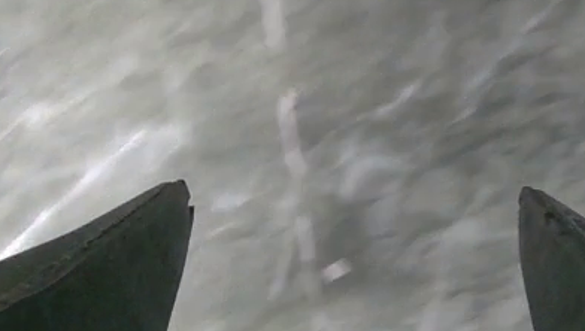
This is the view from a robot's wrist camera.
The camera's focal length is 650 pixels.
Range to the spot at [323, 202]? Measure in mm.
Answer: 221 millimetres from the camera.
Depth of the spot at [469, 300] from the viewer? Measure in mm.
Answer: Its depth is about 223 millimetres.
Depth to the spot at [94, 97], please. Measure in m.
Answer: Roughly 0.220 metres.
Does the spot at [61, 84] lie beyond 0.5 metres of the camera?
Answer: Nope
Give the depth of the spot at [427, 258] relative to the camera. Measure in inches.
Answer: The depth is 8.7 inches.
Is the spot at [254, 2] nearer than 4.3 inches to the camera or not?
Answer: Nope
